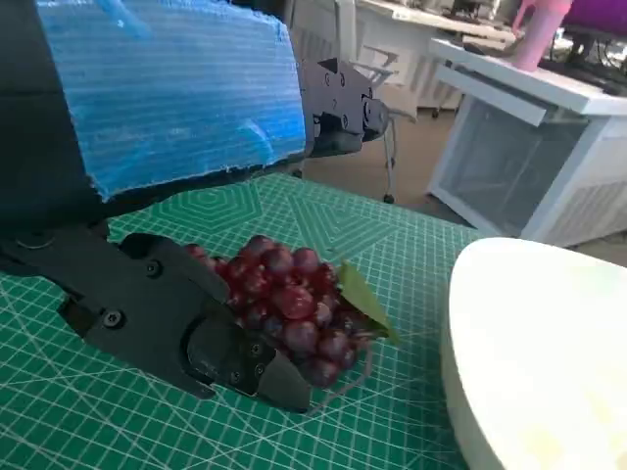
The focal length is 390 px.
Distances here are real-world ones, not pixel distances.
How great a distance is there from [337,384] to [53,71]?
22.3 centimetres

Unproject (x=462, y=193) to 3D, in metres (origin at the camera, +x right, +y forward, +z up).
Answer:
(0.814, 2.070, 0.238)

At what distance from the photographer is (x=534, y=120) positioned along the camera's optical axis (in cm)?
134.1

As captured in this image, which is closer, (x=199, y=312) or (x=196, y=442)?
(x=199, y=312)

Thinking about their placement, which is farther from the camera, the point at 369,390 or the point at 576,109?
the point at 576,109

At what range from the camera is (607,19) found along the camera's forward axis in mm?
1476

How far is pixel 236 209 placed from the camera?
0.363 metres

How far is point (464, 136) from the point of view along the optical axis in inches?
78.15

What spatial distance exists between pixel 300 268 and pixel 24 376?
0.524 ft

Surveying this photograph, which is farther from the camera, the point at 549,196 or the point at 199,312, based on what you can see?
the point at 549,196

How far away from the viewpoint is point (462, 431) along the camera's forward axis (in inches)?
7.64

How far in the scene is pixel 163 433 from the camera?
7.62 inches

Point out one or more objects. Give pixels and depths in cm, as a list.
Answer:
- grapes (288,309): 21.2 cm
- green leaf (359,297): 24.3 cm

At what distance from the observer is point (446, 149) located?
2.087 metres

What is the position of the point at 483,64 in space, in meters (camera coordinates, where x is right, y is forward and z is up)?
(0.693, 1.541, 0.702)

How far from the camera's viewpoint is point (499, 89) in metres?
1.476

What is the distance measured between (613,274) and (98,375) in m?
0.375

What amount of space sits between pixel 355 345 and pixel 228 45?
0.653ft
